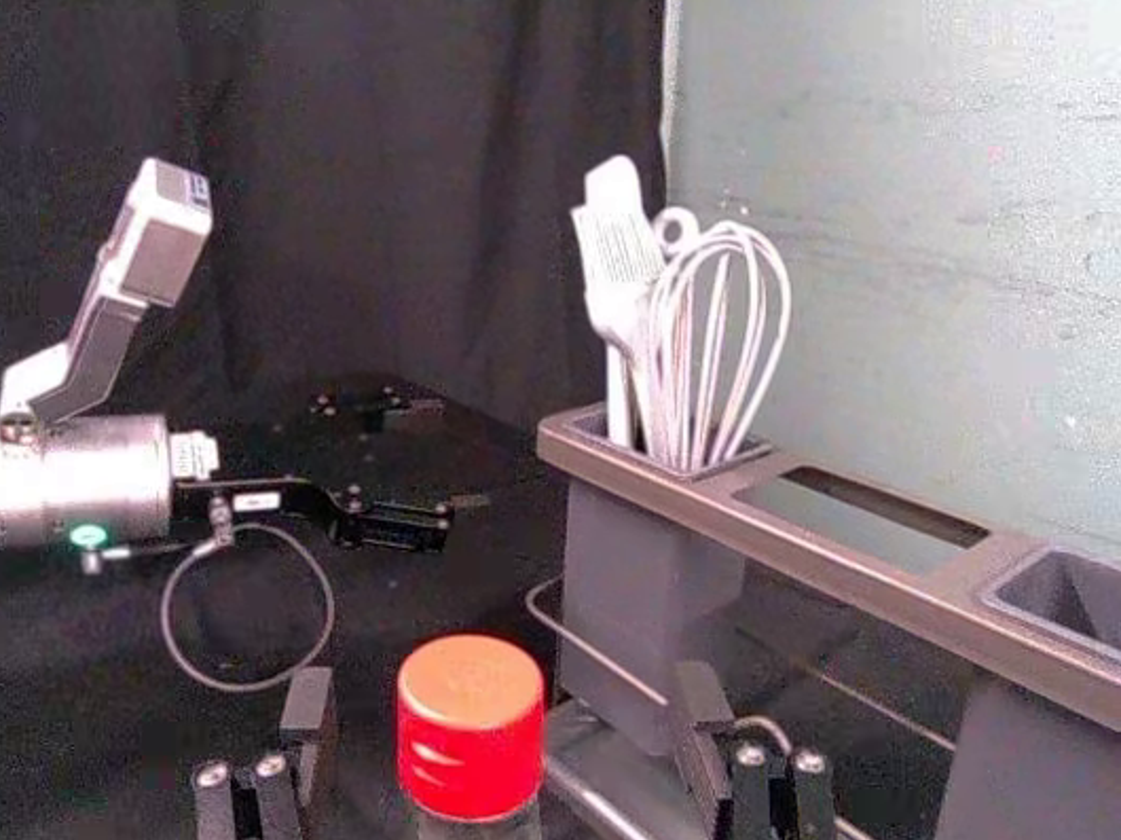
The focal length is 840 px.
From this photo, how wide is the red cap? -> approx. 2.9 cm
Give the depth of the red cap relative to the camera. -> approx. 15.1 cm
